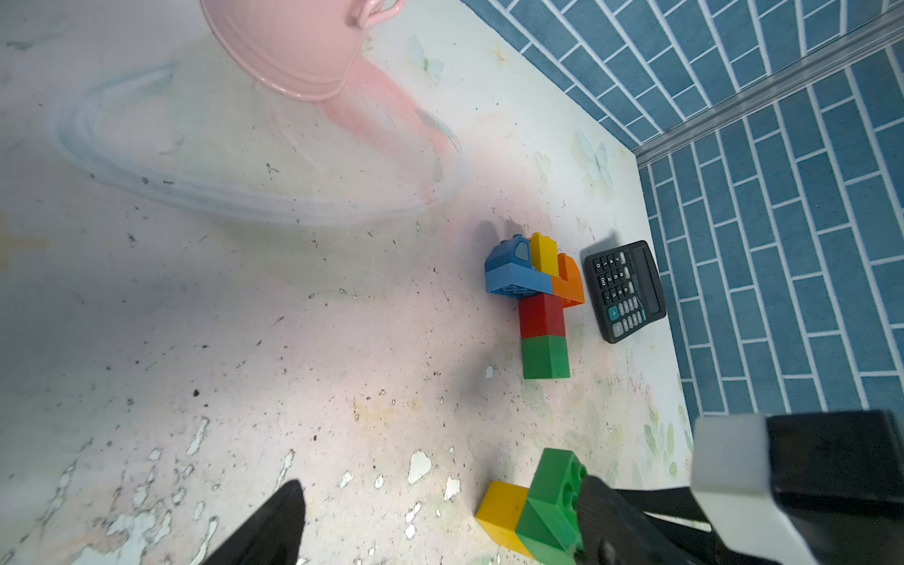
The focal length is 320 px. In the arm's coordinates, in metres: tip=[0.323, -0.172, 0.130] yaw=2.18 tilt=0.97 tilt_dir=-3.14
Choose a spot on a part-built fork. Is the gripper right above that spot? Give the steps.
Part-built fork: pixel (544, 312)
Spot straight below the gripper: (309, 443)
Gap right in the image ≈ 0.198 m
Gap up in the image ≈ 0.096 m
Image right, in the arm's axes = (cos(yaw), sin(yaw)) = (cos(2.18), sin(2.18)) = (-0.572, 0.820)
Image up, in the arm's axes = (-sin(yaw), cos(yaw)) = (-0.820, -0.572)
Move = gap right × image right + gap up × image up = 0.198 × (-0.572, 0.820) + 0.096 × (-0.820, -0.572) = (-0.192, 0.107) m
Target = tip + move = (0.323, -0.172) + (-0.192, 0.107) = (0.131, -0.065) m
Length of the move = √((-0.192)² + 0.107²) = 0.220 m
Lined up (within 0.02 m)? 0.220 ≥ 0.02, so no
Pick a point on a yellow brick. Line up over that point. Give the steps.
Yellow brick: pixel (499, 512)
Spot straight below the gripper: (309, 443)
Gap right in the image ≈ 0.132 m
Gap up in the image ≈ -0.052 m
Image right, in the arm's axes = (cos(yaw), sin(yaw)) = (cos(2.18), sin(2.18)) = (-0.572, 0.820)
Image up, in the arm's axes = (-sin(yaw), cos(yaw)) = (-0.820, -0.572)
Move = gap right × image right + gap up × image up = 0.132 × (-0.572, 0.820) + (-0.052) × (-0.820, -0.572) = (-0.033, 0.138) m
Target = tip + move = (0.323, -0.172) + (-0.033, 0.138) = (0.290, -0.034) m
Length of the move = √((-0.033)² + 0.138²) = 0.142 m
Already lined up (within 0.02 m)? 0.142 ≥ 0.02, so no
